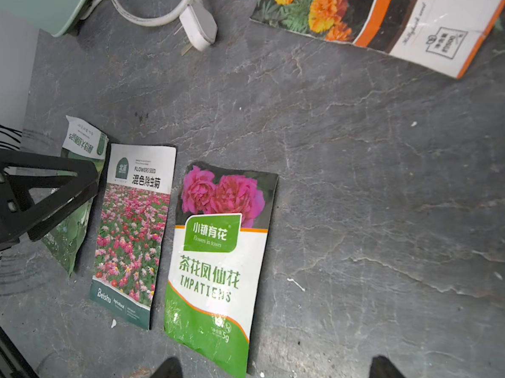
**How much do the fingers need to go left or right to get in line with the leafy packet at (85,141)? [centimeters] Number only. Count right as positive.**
-25.0

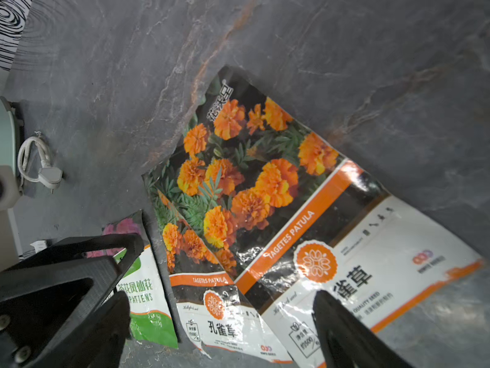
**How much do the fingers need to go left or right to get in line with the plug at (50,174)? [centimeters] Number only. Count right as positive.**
-29.0

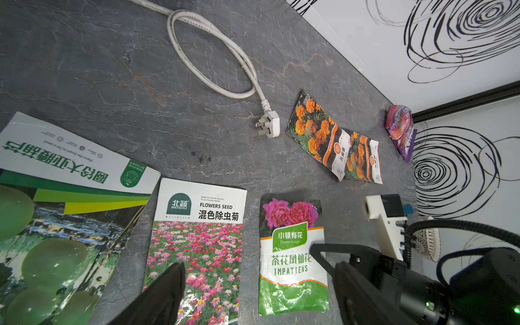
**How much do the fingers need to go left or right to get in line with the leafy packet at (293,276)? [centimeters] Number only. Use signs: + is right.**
5.1

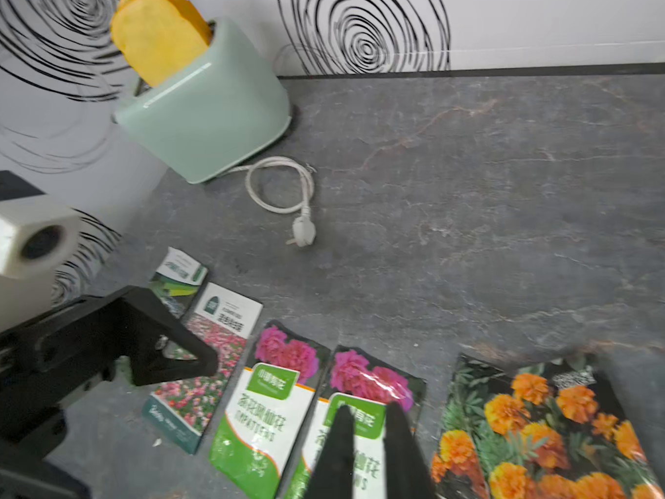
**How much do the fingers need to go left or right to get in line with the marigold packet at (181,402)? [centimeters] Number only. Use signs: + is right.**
-23.6

